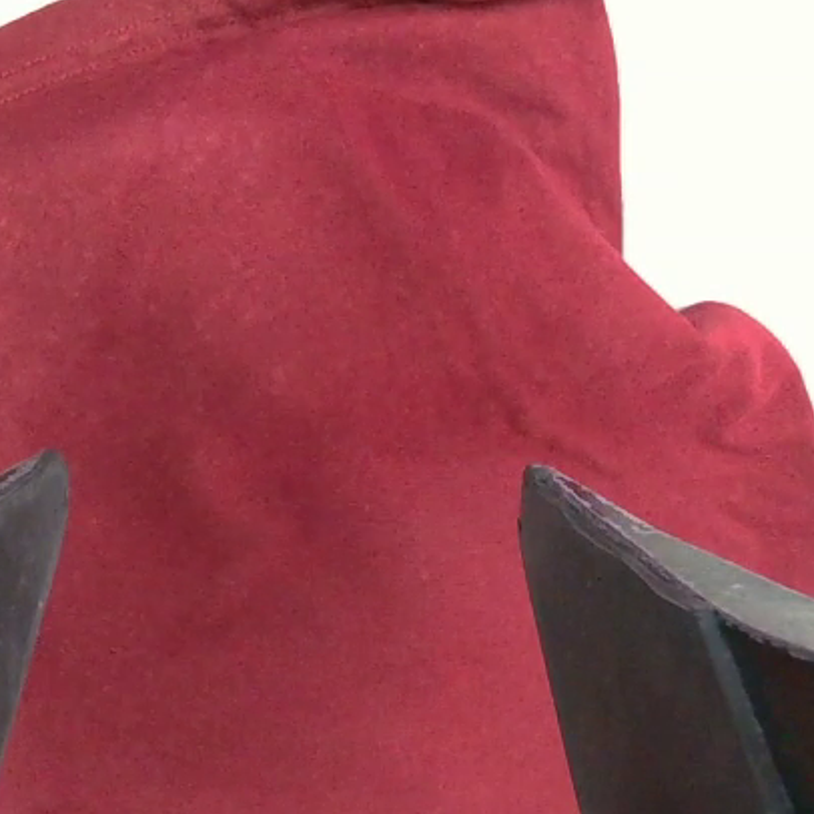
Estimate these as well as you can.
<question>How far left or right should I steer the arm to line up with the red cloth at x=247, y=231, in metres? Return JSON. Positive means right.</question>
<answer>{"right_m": -0.019}</answer>
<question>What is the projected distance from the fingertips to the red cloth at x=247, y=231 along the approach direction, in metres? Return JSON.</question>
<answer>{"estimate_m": 0.112}</answer>
